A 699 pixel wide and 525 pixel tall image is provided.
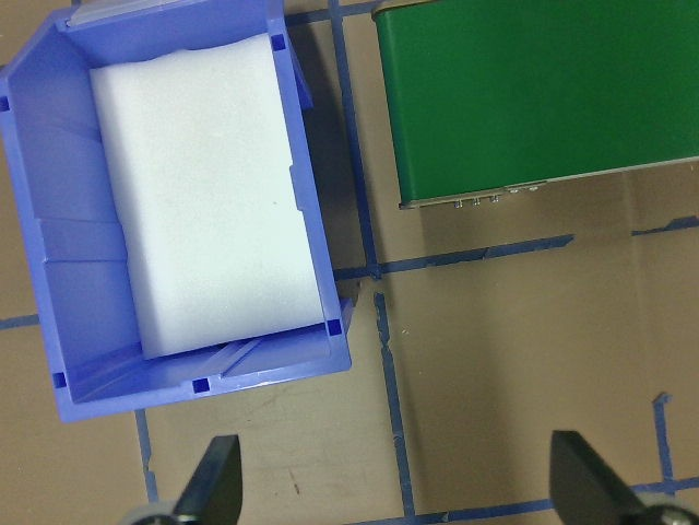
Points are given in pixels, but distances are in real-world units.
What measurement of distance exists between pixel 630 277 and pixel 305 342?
0.980 feet

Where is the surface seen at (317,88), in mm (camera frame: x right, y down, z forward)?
(-34, -161, 466)

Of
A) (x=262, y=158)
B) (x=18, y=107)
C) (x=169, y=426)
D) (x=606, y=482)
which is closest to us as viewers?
(x=606, y=482)

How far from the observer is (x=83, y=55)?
0.428 m

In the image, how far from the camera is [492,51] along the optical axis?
39.0cm

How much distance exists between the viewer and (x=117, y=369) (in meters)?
0.400

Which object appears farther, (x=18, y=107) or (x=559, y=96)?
(x=559, y=96)

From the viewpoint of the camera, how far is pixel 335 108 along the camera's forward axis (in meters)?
0.466

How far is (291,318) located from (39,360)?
260mm

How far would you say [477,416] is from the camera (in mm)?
467

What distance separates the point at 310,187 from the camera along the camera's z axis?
0.329 meters

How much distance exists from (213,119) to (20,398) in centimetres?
33.1

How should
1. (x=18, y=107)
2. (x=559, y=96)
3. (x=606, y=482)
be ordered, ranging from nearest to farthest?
1. (x=606, y=482)
2. (x=18, y=107)
3. (x=559, y=96)

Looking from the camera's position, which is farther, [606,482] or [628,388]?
[628,388]

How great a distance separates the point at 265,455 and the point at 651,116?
437mm

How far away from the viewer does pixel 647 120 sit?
38.5 cm

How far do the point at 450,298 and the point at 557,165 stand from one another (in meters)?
0.148

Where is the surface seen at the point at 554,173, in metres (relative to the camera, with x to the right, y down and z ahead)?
(0.154, -0.069, 0.390)

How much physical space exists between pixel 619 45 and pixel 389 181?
8.22 inches

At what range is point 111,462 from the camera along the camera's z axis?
48.7 cm

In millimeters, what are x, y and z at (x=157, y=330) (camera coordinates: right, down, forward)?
(-170, 59, 438)

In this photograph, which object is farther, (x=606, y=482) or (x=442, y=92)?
(x=442, y=92)

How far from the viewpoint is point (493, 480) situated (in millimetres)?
468
